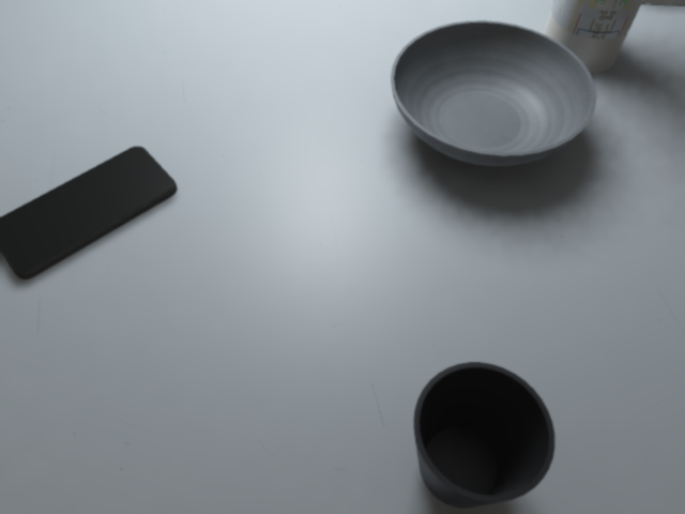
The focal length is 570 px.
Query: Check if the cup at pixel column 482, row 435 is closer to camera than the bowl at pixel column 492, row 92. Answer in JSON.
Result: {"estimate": true}
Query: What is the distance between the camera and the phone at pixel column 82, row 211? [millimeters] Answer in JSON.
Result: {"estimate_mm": 464}
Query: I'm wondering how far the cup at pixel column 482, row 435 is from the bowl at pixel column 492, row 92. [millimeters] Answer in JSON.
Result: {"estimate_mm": 331}
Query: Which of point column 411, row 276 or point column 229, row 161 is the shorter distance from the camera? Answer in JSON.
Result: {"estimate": "point column 411, row 276"}
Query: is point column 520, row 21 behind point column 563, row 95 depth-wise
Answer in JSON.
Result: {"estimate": true}
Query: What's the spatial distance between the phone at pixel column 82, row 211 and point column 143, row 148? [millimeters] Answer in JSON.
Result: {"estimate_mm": 80}
